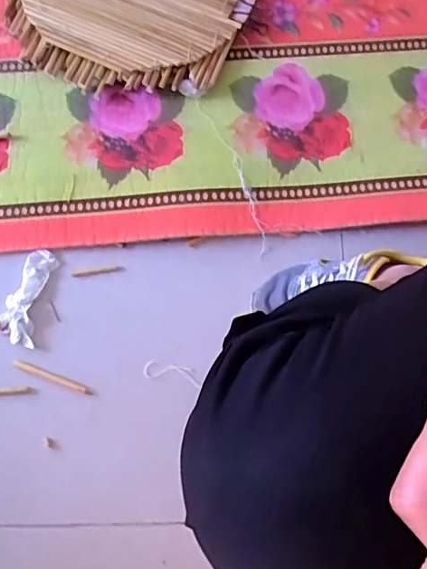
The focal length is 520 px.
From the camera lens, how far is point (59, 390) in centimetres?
62.6

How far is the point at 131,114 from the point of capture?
69.8cm

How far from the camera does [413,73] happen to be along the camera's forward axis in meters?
0.723

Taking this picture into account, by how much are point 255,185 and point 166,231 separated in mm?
132

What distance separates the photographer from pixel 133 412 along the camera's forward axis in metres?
0.631

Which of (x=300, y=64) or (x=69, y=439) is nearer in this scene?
(x=69, y=439)

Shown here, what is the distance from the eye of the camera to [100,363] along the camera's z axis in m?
0.646

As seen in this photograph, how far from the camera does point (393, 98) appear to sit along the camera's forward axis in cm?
71.6

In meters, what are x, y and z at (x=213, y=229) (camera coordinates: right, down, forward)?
(0.000, -0.071, 0.662)

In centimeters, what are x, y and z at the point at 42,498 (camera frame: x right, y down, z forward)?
(-19.9, 24.8, 60.2)

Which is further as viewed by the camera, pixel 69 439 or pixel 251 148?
pixel 251 148

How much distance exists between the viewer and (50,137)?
2.251ft

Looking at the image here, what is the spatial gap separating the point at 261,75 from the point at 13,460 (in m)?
0.592

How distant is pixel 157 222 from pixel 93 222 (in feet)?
0.271

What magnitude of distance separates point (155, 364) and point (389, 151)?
0.415m

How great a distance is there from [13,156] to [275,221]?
356mm

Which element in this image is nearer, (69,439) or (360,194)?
(69,439)

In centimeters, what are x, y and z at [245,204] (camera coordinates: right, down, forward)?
(4.1, -10.3, 67.1)

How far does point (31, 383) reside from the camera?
625mm

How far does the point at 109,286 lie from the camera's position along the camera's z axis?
663mm

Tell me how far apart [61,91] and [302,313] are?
0.543 metres
